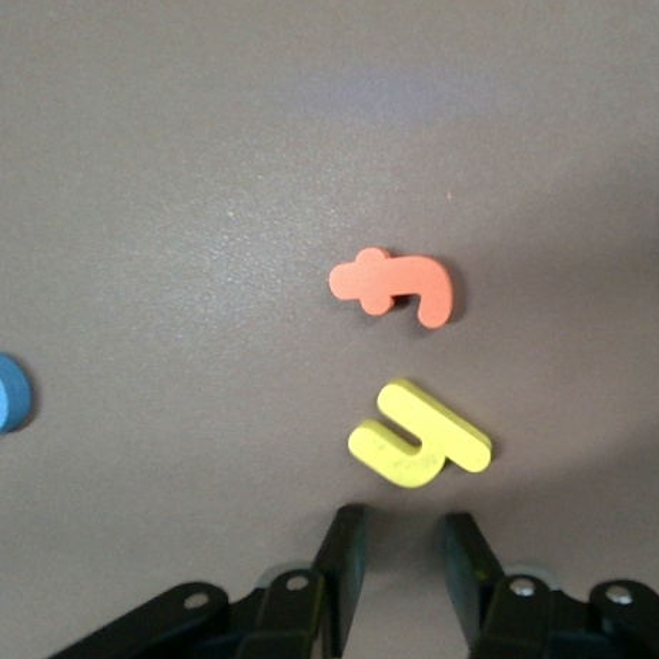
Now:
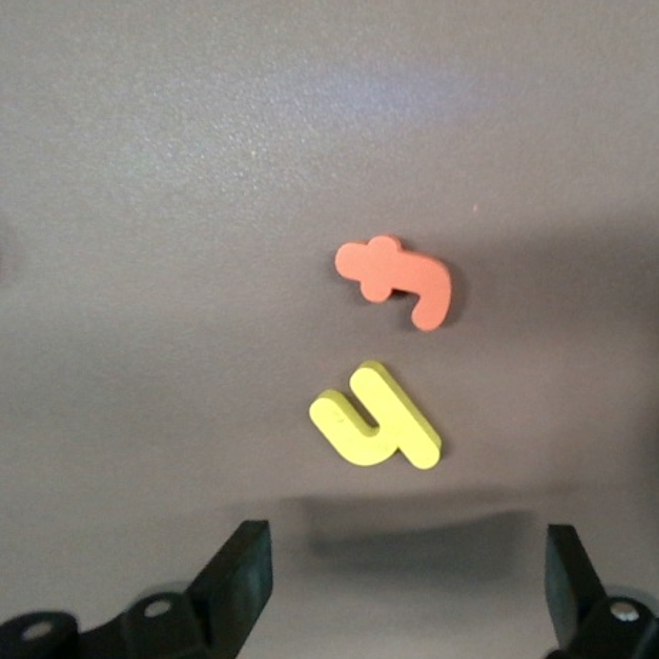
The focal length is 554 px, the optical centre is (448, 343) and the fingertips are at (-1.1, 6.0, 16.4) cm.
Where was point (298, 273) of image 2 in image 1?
[301, 311]
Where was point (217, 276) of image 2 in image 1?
[229, 340]
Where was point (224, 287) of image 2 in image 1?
[239, 349]
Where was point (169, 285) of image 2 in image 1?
[189, 363]
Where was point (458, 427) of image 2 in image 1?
[502, 420]
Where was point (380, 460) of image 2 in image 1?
[433, 476]
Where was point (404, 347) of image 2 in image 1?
[423, 353]
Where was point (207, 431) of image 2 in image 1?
[262, 495]
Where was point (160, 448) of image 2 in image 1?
[223, 525]
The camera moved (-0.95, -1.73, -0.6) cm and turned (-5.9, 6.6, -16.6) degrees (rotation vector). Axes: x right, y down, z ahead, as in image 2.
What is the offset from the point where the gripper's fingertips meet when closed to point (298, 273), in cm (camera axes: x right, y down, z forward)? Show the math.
Same point in image 1: (301, 311)
Lens distortion: small
Without the rotation = (301, 311) rotated by (5.9, -6.6, 16.6) degrees = (253, 199)
Parallax in y = 199 - 273 = -74 px
Pixels from centre = 199 - 343 = -144 px
Depth = (focal length · move down - pixels from centre · move ahead) / parallax = (554 · (-1.73) - (-144) · (-0.6)) / (-74) = (-958.42 - 86.4) / (-74) = -1044.82 / (-74) = 14.1 cm
Right of the camera = (x - centre x) · depth / focal length = (298 - 448) · 14.1 / 554 = -3.8 cm
Down from the camera = (y - centre y) · depth / focal length = (273 - 343) · 14.1 / 554 = -1.8 cm
From the fingertips = (right, down, depth) - fingertips = (-3.8, -1.8, 14.1) - (-1.1, 6.0, 16.4) = (-2.7, -7.8, -2.3) cm
If I closed now, would that point be between the fingertips? no
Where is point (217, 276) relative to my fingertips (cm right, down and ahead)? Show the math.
Same point in image 1: (229, 340)
Lens distortion: small
Without the rotation = (229, 340) rotated by (5.9, -6.6, 16.6) degrees = (168, 205)
Parallax in y = 205 - 276 = -71 px
Pixels from centre = 205 - 343 = -138 px
Depth = (focal length · move down - pixels from centre · move ahead) / parallax = (554 · (-1.73) - (-138) · (-0.6)) / (-71) = (-958.42 - 82.8) / (-71) = -1041.22 / (-71) = 14.7 cm
Right of the camera = (x - centre x) · depth / focal length = (217 - 448) · 14.7 / 554 = -6.1 cm
Down from the camera = (y - centre y) · depth / focal length = (276 - 343) · 14.7 / 554 = -1.8 cm
From the fingertips = (right, down, depth) - fingertips = (-6.1, -1.8, 14.7) - (-1.1, 6.0, 16.4) = (-5.0, -7.8, -1.7) cm
If I closed now, would that point be between the fingertips? no
